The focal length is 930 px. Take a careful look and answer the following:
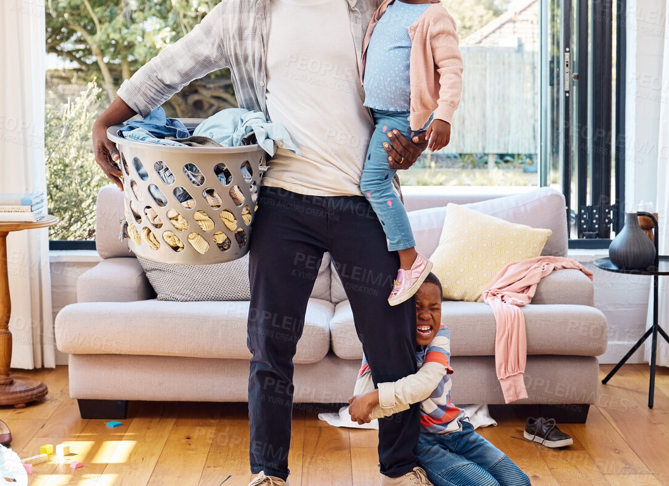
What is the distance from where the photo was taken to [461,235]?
12.5 ft

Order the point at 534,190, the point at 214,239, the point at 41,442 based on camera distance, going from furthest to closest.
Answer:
the point at 534,190 > the point at 41,442 > the point at 214,239

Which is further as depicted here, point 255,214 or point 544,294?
point 544,294

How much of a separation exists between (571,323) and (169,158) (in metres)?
1.90

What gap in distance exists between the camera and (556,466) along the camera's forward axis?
120 inches

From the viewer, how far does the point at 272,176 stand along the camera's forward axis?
92.6 inches

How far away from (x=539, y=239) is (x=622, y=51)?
1.21 m

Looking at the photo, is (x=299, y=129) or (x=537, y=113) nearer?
(x=299, y=129)

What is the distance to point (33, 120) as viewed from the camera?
418 cm

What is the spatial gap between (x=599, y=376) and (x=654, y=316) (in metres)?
0.33

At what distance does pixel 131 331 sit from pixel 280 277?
1190mm

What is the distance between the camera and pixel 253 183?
7.34ft

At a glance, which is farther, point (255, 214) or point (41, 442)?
point (41, 442)

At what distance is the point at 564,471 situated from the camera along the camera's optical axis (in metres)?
3.01

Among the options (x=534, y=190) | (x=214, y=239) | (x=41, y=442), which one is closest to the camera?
(x=214, y=239)

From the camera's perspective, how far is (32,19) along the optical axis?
163 inches

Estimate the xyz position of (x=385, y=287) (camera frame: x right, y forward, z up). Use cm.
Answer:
(13, 239, -11)

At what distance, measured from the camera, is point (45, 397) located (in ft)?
12.5

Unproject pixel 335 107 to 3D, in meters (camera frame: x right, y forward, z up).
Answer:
(0.00, 2.31, 0.34)

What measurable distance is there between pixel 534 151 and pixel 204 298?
1.89m

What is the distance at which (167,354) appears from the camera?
3413 millimetres

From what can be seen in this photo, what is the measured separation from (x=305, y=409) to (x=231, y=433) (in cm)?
40

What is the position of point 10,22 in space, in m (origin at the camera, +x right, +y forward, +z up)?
(-1.45, 4.11, 0.99)
